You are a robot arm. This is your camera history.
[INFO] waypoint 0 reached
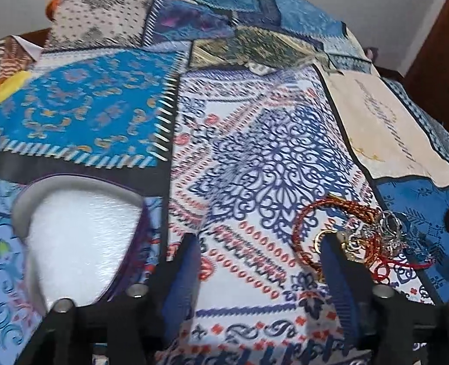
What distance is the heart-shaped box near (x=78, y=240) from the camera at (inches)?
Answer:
5.8
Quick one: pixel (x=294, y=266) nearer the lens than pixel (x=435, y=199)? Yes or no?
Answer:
yes
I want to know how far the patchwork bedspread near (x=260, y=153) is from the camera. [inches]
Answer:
7.6
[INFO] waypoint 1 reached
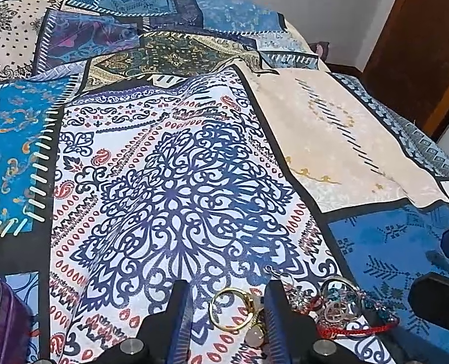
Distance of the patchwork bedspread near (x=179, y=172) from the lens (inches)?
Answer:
6.4
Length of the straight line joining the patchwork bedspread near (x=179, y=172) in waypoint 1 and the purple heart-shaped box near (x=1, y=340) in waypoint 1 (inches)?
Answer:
4.9
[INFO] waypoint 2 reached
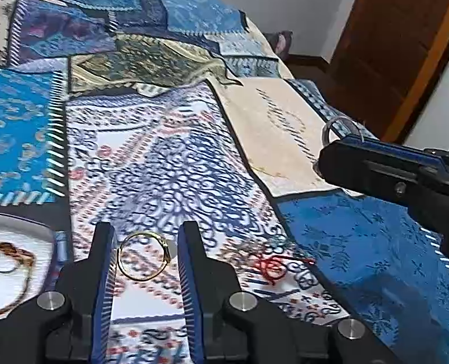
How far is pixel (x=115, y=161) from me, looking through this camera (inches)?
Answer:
12.4
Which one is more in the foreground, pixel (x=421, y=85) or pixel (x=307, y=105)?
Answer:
pixel (x=307, y=105)
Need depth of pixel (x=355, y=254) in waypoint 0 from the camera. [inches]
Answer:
5.7
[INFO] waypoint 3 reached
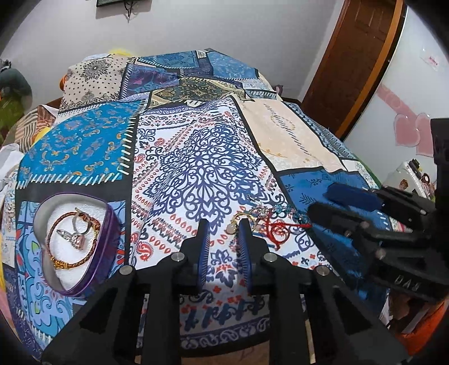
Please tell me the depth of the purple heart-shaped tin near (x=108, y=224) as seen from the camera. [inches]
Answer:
4.6
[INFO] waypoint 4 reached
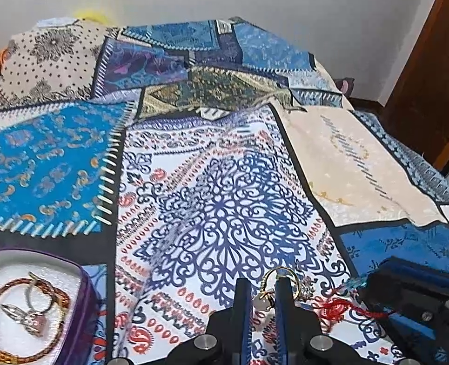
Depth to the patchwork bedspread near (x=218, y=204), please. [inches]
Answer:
7.5
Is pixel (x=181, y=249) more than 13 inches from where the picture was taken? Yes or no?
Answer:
no
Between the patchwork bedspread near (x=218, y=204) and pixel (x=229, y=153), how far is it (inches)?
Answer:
2.6
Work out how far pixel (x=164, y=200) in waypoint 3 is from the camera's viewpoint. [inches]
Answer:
5.4
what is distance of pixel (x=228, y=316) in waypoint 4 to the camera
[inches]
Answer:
3.5
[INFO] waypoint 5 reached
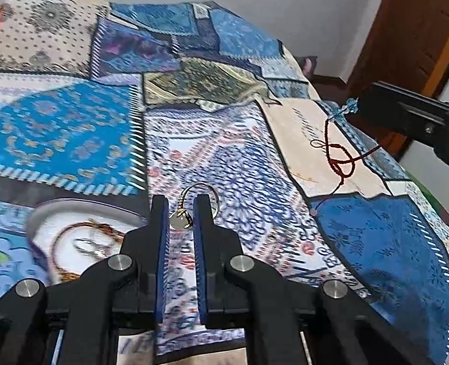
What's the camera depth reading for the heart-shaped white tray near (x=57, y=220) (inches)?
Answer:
8.8
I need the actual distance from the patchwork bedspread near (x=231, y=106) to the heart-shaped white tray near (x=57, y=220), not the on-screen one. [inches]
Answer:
11.4
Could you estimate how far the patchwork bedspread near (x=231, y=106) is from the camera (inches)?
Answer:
16.8
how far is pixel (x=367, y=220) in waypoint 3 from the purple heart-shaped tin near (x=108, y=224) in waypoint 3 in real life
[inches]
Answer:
7.7
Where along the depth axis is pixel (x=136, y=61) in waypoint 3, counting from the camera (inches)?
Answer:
17.8
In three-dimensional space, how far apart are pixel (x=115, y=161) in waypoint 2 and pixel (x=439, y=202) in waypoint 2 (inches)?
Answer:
10.7
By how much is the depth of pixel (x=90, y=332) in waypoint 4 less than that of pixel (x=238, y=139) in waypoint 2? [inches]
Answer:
7.9
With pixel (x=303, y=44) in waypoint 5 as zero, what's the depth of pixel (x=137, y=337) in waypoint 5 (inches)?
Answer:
-66.4
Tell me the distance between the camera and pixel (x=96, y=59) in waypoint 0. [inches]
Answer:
12.1
